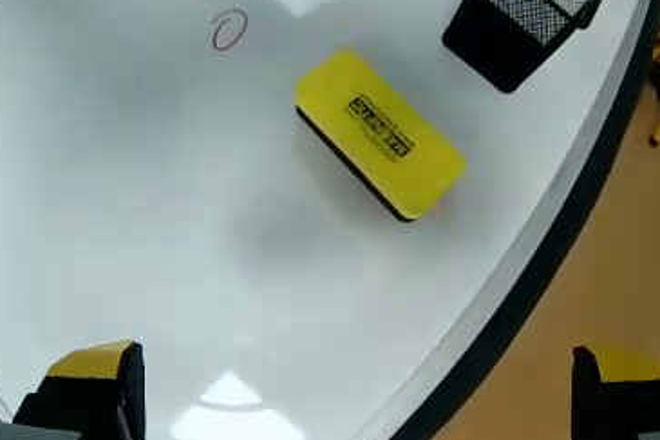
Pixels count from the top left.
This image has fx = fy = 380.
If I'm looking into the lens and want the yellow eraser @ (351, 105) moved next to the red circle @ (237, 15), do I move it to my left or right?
Right.
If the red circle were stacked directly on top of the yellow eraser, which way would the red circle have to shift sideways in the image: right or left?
Right.
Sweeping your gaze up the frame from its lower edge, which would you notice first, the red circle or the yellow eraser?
The yellow eraser.
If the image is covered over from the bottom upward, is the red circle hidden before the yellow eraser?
No.
